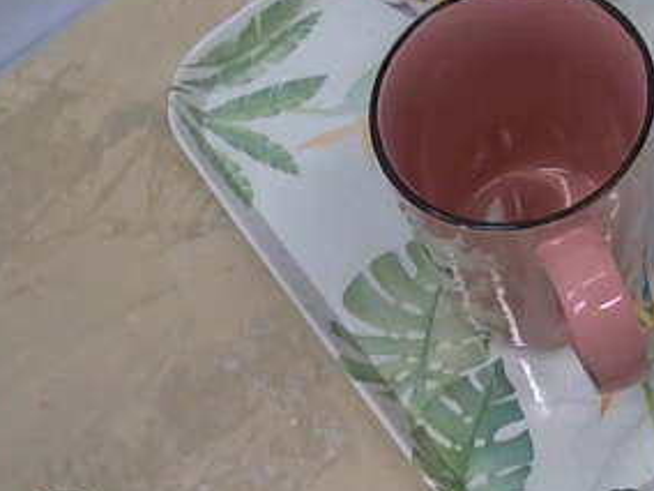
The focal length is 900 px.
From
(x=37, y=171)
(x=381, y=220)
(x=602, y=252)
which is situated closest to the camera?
(x=602, y=252)

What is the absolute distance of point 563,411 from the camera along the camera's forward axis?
346 millimetres

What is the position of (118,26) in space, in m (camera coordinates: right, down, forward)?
(-0.111, -0.116, 0.509)

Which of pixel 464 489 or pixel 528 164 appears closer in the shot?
pixel 464 489

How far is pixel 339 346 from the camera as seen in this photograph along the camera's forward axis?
371 millimetres

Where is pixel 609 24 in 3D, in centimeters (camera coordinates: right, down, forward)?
(8.6, -6.7, 27.8)

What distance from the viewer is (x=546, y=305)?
305mm

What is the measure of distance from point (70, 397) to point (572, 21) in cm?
27.2

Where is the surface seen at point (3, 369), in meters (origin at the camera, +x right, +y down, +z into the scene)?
(-0.153, 0.060, 0.432)

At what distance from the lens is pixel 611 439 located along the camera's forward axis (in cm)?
33.6

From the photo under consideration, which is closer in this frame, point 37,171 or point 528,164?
point 528,164

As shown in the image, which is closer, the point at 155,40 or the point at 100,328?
the point at 100,328

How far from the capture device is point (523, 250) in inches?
10.44

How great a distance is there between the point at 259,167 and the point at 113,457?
5.93 inches

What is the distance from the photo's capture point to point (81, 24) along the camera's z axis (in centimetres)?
51.7

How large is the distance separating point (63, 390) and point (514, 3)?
0.863 feet

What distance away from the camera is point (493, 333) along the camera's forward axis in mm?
358

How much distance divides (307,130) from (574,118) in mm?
147

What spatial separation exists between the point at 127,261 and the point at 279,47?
5.16 inches

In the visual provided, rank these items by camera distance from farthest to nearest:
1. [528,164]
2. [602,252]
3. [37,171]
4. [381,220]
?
[37,171] > [381,220] > [528,164] > [602,252]

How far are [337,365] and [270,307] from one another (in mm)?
43

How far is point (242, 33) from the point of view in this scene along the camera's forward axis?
0.465 meters

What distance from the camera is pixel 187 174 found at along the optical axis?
0.453m
